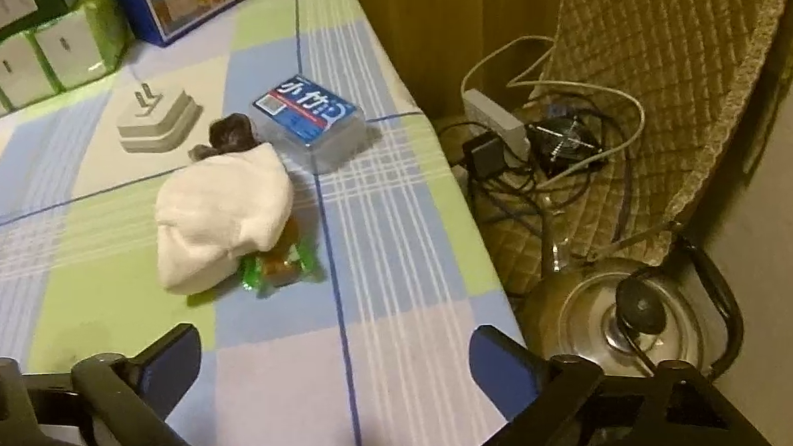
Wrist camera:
(1) Is a small rightward camera yaw a good way to centre the dark scrunchie?
Solution: no
(2) Which side of the white plug adapter is the midpoint between the kettle and the white plug adapter, left or right?
Solution: right
(3) Imagine looking back at the camera from the far side of the scene. Would the green snack packet located at <283, 268> be on your left or right compared to the kettle?
Solution: right
(4) Compared with panning right, does panning the camera left carry more or less chance of the white plug adapter blocking the middle of the view?
Solution: more
